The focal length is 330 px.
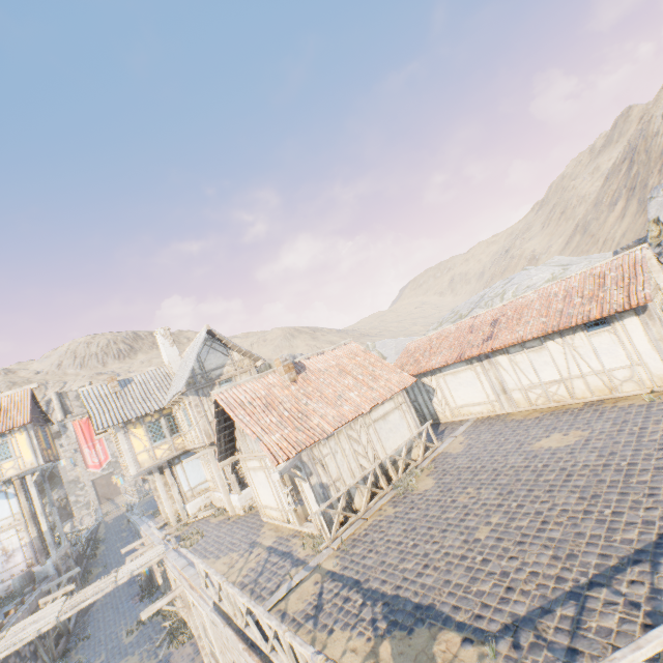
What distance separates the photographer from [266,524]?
14305mm

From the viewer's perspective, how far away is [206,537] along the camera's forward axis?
16.0 m

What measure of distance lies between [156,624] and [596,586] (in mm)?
20509

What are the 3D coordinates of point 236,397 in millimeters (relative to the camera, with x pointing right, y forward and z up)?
(-3673, 12844, -2549)

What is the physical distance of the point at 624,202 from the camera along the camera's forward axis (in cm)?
4766

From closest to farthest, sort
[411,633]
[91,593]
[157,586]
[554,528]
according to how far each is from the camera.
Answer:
1. [411,633]
2. [554,528]
3. [91,593]
4. [157,586]

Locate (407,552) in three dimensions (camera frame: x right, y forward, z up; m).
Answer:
(1.93, 8.41, -5.61)

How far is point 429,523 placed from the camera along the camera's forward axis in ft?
30.3

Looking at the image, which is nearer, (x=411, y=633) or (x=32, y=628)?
(x=411, y=633)

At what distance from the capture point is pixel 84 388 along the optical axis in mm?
20484

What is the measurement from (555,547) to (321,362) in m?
10.8

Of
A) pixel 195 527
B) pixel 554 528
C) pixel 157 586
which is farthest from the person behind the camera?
pixel 157 586

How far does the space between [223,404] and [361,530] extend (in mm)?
6433

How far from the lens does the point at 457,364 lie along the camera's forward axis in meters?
16.2

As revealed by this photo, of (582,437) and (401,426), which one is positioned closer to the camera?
(582,437)

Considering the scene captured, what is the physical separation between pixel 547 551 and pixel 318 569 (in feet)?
19.4

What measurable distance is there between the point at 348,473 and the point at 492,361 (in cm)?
816

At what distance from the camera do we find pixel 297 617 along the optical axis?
307 inches

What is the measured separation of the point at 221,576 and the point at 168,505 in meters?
13.5

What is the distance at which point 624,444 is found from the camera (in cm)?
893

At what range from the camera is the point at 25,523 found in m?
22.0

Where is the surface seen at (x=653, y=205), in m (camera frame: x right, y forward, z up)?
(18.45, 19.02, 7.22)

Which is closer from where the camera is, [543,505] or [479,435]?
[543,505]
